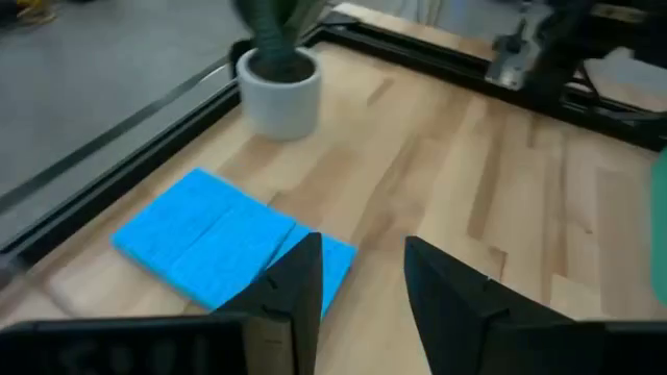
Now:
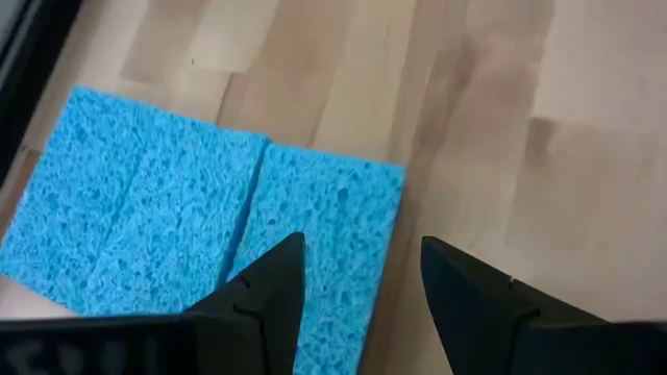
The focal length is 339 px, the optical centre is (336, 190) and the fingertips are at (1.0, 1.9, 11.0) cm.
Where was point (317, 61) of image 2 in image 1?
[326, 198]
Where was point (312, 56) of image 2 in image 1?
[324, 195]
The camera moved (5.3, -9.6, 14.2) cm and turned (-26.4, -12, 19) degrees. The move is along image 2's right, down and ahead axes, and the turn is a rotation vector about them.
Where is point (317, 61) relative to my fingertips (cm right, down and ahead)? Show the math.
In image 1: (326, 198)
Lens distortion: small
Without the rotation = (326, 198) rotated by (26.4, 12, -19) degrees = (375, 23)
Parallax in x = 375 - 317 = 58 px
Pixels from centre = 375 - 336 = 39 px
Depth = (focal length * move right - pixels from centre * move ahead) / parallax = (339 * 5.3 - 39 * 14.2) / 58 = (1796.7 - 553.8) / 58 = 1242.9 / 58 = 21.4 cm
Right of the camera = (x - centre x) * depth / focal length = (317 - 336) * 21.4 / 339 = -1.2 cm
Down from the camera = (y - centre y) * depth / focal length = (61 - 190) * 21.4 / 339 = -8.1 cm
From the fingertips = (right, down, depth) - fingertips = (-1.2, -8.1, 21.4) - (1.0, 1.9, 11.0) = (-2.2, -10.0, 10.4) cm
Between the fingers? no
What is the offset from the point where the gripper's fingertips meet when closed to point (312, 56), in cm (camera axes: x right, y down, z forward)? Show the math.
In image 1: (324, 195)
Lens distortion: small
Without the rotation = (324, 195) rotated by (26.4, 12, -19) degrees = (372, 21)
Parallax in x = 372 - 312 = 60 px
Pixels from centre = 372 - 336 = 36 px
Depth = (focal length * move right - pixels from centre * move ahead) / parallax = (339 * 5.3 - 36 * 14.2) / 60 = (1796.7 - 511.2) / 60 = 1285.5 / 60 = 21.4 cm
Right of the camera = (x - centre x) * depth / focal length = (312 - 336) * 21.4 / 339 = -1.5 cm
Down from the camera = (y - centre y) * depth / focal length = (56 - 190) * 21.4 / 339 = -8.5 cm
From the fingertips = (right, down, depth) - fingertips = (-1.5, -8.5, 21.4) - (1.0, 1.9, 11.0) = (-2.5, -10.4, 10.4) cm
Between the fingers? no
